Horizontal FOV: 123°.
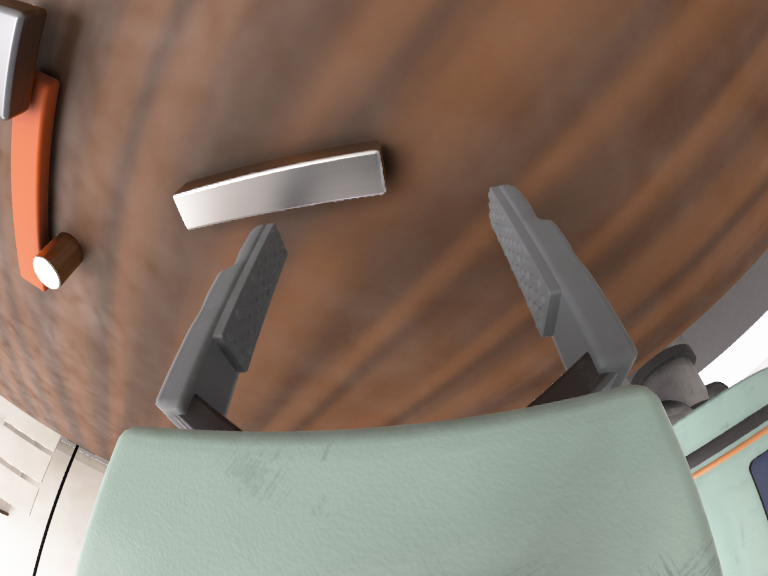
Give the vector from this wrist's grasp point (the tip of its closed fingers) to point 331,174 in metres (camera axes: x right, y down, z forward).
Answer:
(-0.020, -0.019, 0.003)

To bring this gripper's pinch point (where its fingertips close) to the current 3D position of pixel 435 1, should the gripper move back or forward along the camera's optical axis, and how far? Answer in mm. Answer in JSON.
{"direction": "back", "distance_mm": 29}

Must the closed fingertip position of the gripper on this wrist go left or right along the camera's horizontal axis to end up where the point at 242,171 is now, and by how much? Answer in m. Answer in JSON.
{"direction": "left", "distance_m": 0.060}

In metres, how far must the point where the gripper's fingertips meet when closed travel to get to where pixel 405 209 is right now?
0.034

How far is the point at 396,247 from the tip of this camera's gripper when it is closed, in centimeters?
4.5

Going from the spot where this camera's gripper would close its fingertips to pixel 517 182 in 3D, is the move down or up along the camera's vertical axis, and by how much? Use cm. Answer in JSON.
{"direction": "up", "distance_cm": 2.3}

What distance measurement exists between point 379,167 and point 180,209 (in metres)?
0.092

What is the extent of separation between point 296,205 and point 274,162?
21 mm

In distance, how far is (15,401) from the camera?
1.157 ft

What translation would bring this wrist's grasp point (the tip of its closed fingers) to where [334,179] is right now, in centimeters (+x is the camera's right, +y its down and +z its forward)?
(-1.9, -1.8, 0.4)

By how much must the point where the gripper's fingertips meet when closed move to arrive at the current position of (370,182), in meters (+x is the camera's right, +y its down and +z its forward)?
(-0.005, -0.017, 0.005)

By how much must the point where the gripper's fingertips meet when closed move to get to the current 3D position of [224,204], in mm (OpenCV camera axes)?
(-69, -11, 10)

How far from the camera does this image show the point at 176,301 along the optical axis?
200 mm

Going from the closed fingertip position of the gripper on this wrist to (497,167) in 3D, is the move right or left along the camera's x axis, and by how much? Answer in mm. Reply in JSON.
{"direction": "right", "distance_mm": 51}

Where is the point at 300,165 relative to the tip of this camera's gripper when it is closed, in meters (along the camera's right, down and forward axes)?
(-0.032, -0.023, 0.000)

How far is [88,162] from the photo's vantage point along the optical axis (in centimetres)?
13.8

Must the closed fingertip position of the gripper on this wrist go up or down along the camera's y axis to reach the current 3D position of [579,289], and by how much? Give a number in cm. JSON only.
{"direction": "down", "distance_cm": 2.6}

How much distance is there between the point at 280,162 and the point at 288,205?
19 millimetres

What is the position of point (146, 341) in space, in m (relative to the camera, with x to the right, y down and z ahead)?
(-0.178, 0.040, 0.226)

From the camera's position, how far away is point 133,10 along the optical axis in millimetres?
94
